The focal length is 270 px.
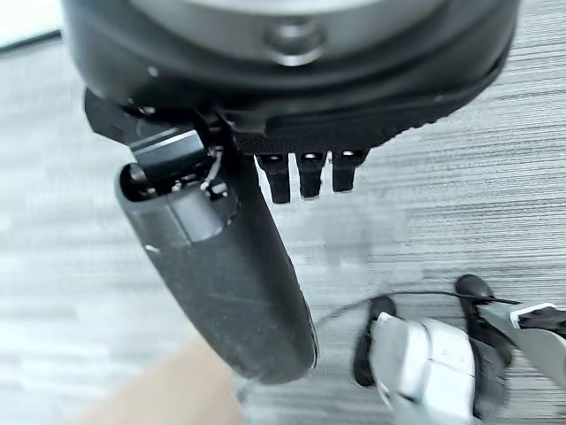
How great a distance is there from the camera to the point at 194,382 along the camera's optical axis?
47.1 cm

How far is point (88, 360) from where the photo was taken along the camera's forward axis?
724 millimetres

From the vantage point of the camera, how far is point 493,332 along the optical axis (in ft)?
1.657

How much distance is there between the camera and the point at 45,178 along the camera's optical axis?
2.528ft

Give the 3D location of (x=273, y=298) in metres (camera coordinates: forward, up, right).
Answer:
(0.070, -0.020, -0.002)

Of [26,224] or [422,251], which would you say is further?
[26,224]

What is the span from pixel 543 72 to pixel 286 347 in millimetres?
771

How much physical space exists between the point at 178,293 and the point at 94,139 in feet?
2.841

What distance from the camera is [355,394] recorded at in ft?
1.935

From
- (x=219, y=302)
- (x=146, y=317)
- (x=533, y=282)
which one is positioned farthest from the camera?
(x=146, y=317)

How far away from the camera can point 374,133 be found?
6.4 centimetres

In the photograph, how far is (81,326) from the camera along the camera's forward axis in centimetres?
73.0

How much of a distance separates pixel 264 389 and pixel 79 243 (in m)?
0.618

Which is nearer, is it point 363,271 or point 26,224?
point 363,271

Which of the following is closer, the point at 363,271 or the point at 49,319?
the point at 363,271

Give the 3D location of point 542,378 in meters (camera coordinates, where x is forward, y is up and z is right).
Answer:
(0.527, -0.310, 0.515)

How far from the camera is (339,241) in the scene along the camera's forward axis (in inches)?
23.79

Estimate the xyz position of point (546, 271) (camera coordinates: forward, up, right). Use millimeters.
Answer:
(532, -99, 521)

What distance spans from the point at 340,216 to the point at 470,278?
0.928ft

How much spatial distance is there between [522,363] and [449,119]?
1.672 feet

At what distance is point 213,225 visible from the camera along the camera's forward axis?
5.6cm

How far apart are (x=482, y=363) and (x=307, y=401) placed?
18.02 inches

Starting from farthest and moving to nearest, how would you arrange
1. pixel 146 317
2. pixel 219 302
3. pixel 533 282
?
1. pixel 146 317
2. pixel 533 282
3. pixel 219 302
